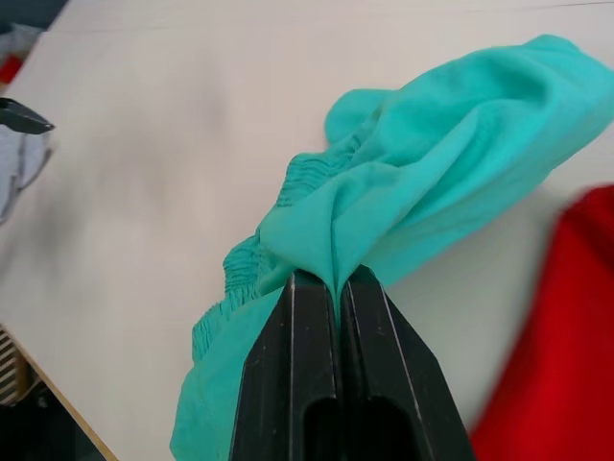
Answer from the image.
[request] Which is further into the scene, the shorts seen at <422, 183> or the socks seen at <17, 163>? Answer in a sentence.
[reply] Between the socks seen at <17, 163> and the shorts seen at <422, 183>, the one that lies farther from the camera is the socks.
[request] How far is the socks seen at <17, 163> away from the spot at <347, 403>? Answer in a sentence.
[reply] Going straight from the socks seen at <17, 163> to the spot at <347, 403> covers 24.6 in.
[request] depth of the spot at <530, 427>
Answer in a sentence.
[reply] The z-distance from the camera to the spot at <530, 427> is 6.2 in.
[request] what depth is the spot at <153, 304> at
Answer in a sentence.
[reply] The depth at the spot at <153, 304> is 11.7 in.
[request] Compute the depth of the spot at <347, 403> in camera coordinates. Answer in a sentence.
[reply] The spot at <347, 403> sits 2.5 in from the camera.
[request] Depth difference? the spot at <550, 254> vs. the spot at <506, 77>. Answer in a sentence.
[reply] The distance from the camera to the spot at <550, 254> exceeds that to the spot at <506, 77> by 1.6 in.
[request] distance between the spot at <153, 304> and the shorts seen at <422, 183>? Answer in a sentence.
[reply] The direct distance between the spot at <153, 304> and the shorts seen at <422, 183> works out to 10.1 in.
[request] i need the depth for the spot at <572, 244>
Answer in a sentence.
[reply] Measured from the camera, the spot at <572, 244> is 7.0 in away.
